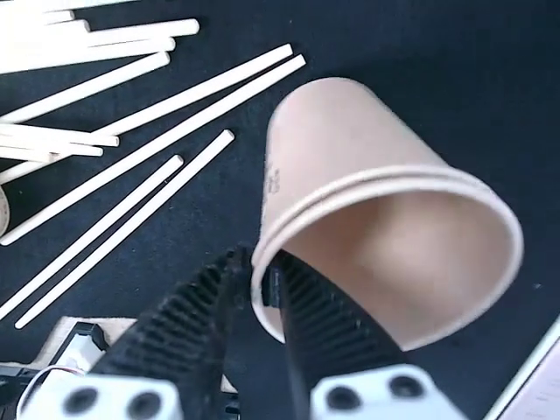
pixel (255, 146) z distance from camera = 0.195 meters
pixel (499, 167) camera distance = 0.195 meters
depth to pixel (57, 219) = 0.219 meters
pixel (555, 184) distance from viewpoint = 0.198 meters
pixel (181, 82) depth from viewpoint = 0.182 meters
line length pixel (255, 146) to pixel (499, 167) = 0.120 meters
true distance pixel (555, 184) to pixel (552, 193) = 0.005 meters
